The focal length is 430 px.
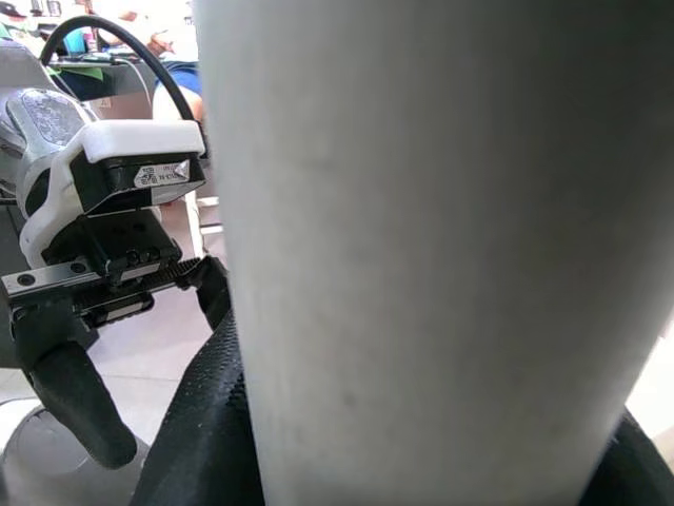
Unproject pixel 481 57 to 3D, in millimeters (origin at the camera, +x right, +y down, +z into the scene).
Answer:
(14, -18, 41)

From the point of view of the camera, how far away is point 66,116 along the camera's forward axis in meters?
0.22

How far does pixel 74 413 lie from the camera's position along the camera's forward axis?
0.18 m

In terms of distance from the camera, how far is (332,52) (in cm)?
4.4

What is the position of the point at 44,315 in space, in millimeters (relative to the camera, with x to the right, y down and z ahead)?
(-125, 29, 182)

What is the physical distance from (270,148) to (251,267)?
17 mm

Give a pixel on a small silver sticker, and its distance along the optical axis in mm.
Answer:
(160, 173), 153 mm

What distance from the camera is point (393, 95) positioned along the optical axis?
4.3cm

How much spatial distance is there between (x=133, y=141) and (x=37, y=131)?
95 millimetres

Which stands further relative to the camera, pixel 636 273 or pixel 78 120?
pixel 78 120

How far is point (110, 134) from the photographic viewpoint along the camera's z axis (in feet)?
0.46

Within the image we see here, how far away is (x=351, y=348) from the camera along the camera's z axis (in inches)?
2.16

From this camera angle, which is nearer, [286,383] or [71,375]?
[286,383]

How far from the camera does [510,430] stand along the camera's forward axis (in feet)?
0.19

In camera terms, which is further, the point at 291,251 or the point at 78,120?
the point at 78,120

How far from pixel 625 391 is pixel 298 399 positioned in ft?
0.15

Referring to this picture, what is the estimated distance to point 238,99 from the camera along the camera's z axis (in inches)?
1.97

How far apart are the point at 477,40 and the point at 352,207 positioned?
21 millimetres
